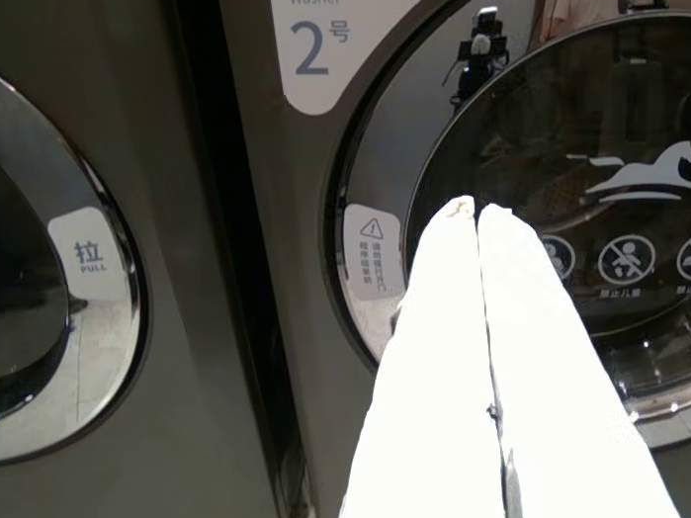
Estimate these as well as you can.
### What's farther from the viewpoint: pixel (x=633, y=304) or pixel (x=612, y=135)?
A: pixel (x=612, y=135) B: pixel (x=633, y=304)
B

### Could you check if pixel (x=32, y=47) is closer to the camera than 400 millimeters?
A: Yes B: No
B

### What's the straight distance from pixel (x=612, y=135) over to pixel (x=136, y=346)?
A: 509 millimeters B: 1852 millimeters C: 3532 millimeters D: 971 millimeters
A

### How far away does pixel (x=120, y=379) sit from the point where this was shot?
A: 718 millimeters B: 127 millimeters C: 226 millimeters D: 403 millimeters
A

